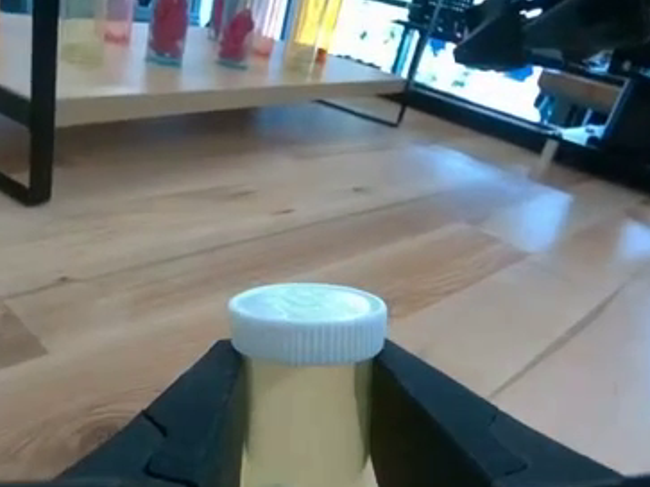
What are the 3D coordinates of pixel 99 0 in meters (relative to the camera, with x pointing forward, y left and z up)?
(0.374, 0.150, 0.162)

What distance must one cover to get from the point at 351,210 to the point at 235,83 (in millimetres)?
107

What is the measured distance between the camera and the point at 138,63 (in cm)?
34.0

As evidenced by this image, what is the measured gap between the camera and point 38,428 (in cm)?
13.4

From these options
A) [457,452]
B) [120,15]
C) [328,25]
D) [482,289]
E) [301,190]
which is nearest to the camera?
[457,452]

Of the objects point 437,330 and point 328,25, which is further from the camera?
point 328,25

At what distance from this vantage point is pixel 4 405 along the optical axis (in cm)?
13.7

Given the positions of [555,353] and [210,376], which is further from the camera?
[555,353]

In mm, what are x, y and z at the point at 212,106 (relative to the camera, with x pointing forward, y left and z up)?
(324, 64, 77)

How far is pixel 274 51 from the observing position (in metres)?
0.489

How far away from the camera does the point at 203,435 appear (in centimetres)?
6.6

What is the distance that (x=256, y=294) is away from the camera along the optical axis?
0.340ft

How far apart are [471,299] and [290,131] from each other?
0.245 m

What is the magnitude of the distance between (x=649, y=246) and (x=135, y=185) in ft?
1.120

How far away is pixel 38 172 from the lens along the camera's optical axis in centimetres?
23.6

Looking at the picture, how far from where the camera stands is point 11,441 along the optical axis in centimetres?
12.8

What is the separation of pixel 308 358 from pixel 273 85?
0.310 metres
